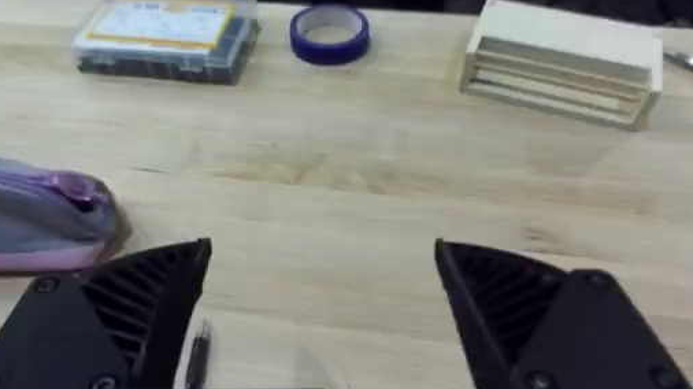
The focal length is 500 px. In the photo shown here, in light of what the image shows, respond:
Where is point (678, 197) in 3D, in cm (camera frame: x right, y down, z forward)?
(30.0, 0.3, 47.2)

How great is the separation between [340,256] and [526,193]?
0.608 feet

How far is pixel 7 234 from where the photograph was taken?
38.3cm

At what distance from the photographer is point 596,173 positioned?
1.610 feet

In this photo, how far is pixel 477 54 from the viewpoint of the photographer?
0.537m

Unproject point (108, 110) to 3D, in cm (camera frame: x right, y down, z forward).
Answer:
(-26.3, -9.3, 54.1)

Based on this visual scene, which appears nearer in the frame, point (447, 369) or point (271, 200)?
point (447, 369)

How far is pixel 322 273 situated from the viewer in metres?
0.416

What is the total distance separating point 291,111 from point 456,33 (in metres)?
0.248

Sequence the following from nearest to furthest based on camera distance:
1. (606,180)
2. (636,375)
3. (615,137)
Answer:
(636,375) → (606,180) → (615,137)

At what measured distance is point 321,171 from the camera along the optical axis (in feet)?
1.600

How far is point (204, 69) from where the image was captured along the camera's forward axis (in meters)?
0.556

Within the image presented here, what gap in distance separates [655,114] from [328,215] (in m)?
0.367

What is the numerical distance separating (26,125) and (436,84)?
452mm

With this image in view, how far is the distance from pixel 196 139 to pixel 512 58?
33.8cm

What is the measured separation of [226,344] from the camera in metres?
0.375

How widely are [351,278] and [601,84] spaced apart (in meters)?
0.328

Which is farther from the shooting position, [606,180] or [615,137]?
[615,137]

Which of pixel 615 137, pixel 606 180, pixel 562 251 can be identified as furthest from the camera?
pixel 615 137

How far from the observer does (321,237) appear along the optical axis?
1.436ft

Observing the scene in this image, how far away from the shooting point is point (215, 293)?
15.81 inches

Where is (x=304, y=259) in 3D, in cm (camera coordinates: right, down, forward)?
(-3.6, 5.5, 42.3)

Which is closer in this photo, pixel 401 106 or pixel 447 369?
pixel 447 369
